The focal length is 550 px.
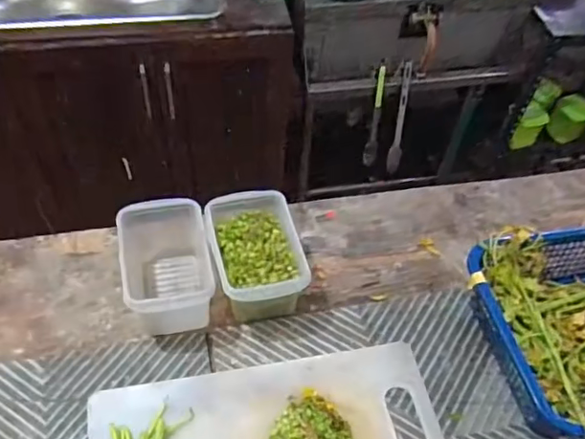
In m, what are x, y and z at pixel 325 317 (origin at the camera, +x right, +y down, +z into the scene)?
(0.042, 0.131, 0.712)

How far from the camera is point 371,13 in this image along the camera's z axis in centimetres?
137.9

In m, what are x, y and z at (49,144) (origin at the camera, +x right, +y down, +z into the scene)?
(-0.616, -0.178, 1.422)

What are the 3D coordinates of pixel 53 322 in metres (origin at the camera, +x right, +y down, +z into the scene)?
(-0.314, 0.137, 0.697)

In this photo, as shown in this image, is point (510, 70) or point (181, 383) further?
point (510, 70)

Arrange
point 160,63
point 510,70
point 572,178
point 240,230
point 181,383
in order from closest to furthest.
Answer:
point 181,383
point 240,230
point 572,178
point 160,63
point 510,70

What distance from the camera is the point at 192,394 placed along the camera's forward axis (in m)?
0.621

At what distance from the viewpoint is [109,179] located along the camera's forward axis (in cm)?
149.8

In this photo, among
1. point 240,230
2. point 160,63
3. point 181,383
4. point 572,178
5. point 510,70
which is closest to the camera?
point 181,383

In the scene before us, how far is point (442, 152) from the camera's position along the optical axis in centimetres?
165.2

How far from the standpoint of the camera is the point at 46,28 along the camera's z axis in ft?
4.289

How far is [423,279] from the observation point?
0.759 meters

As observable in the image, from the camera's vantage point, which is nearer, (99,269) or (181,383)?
(181,383)

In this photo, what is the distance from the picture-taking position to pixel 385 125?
4.960 feet

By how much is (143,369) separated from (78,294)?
6.08 inches

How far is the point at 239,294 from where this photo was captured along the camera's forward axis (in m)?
0.635

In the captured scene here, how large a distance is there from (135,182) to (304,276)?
978 millimetres

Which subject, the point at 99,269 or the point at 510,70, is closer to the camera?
the point at 99,269

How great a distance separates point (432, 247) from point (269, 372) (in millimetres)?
309

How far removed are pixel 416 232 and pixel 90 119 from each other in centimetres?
95.2

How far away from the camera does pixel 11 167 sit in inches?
55.06

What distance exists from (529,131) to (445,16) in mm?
399

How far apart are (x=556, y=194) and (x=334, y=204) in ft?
1.162
